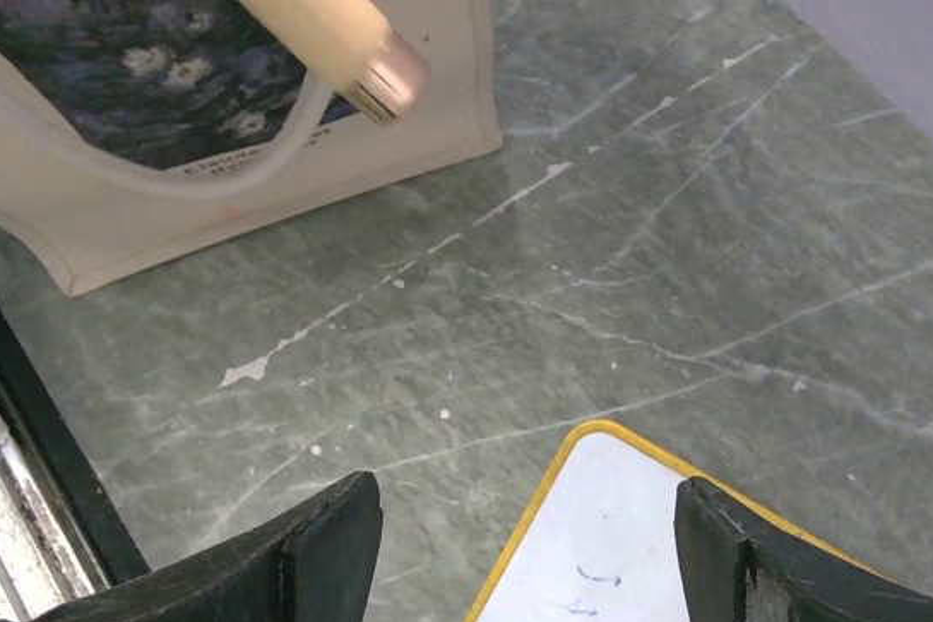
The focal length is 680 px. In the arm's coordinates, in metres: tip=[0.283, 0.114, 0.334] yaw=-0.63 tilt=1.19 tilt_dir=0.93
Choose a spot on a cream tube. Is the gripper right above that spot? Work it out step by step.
Cream tube: pixel (344, 41)
Where the gripper would land: (534, 564)
Offset right in the image ≈ -0.074 m
Offset up in the image ≈ 0.173 m
Image right, in the arm's axes = (cos(yaw), sin(yaw)) = (cos(-0.63), sin(-0.63)) = (0.808, -0.589)
Image up, in the arm's axes = (-sin(yaw), cos(yaw)) = (0.589, 0.808)
Move = offset right * image right + offset up * image up = -0.074 * (0.808, -0.589) + 0.173 * (0.589, 0.808) = (0.042, 0.183) m
New position = tip + move = (0.283, 0.114) + (0.042, 0.183) = (0.325, 0.297) m
Length of the move = sqrt(0.042^2 + 0.183^2) = 0.188 m
Lined up (within 0.02 m)? 0.188 >= 0.02, so no
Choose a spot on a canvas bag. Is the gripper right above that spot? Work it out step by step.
Canvas bag: pixel (170, 84)
Where the gripper would land: (534, 564)
Offset right in the image ≈ -0.202 m
Offset up in the image ≈ 0.245 m
Image right, in the arm's axes = (cos(yaw), sin(yaw)) = (cos(-0.63), sin(-0.63)) = (0.808, -0.589)
Image up, in the arm's axes = (-sin(yaw), cos(yaw)) = (0.589, 0.808)
Move = offset right * image right + offset up * image up = -0.202 * (0.808, -0.589) + 0.245 * (0.589, 0.808) = (-0.019, 0.317) m
New position = tip + move = (0.283, 0.114) + (-0.019, 0.317) = (0.264, 0.431) m
Length of the move = sqrt((-0.019)^2 + 0.317^2) = 0.318 m
Lined up (within 0.02 m)? 0.318 >= 0.02, so no
